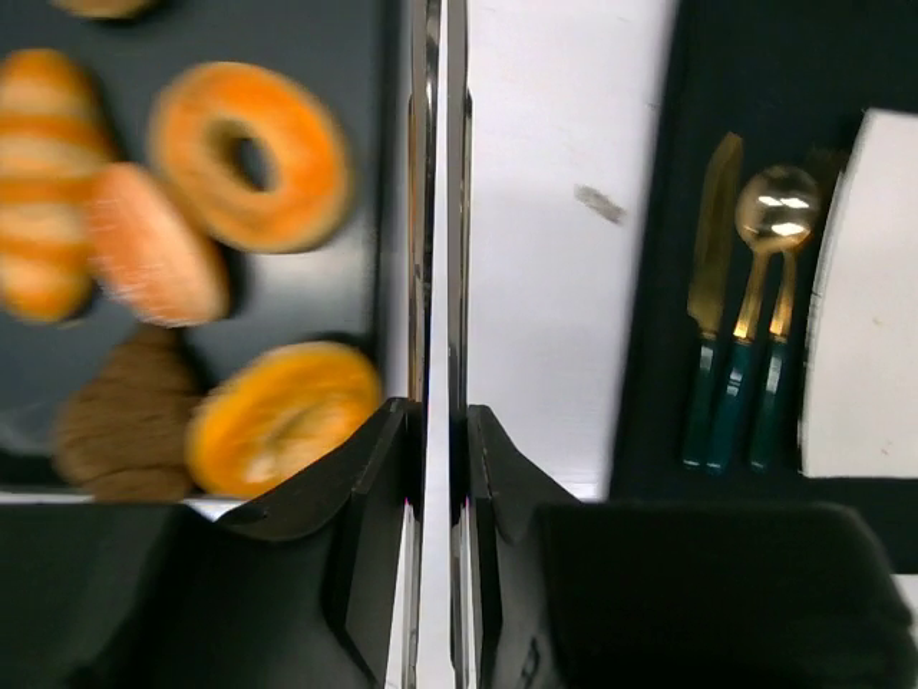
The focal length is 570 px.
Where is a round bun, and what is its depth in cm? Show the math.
Position in the image: (151, 244)
Edge pixels: (110, 292), (186, 221)
Size in the image = √((186 - 110)² + (292 - 221)²) = 104 px
Actual size ≈ 4.8 cm
Distance = focal length × actual size / size in the image = 570 × 4.8 / 104 = 26.3 cm
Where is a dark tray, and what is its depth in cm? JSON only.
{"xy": [344, 86], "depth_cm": 29.7}
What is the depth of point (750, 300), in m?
0.33
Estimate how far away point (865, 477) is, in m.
0.34
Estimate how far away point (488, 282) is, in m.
0.32
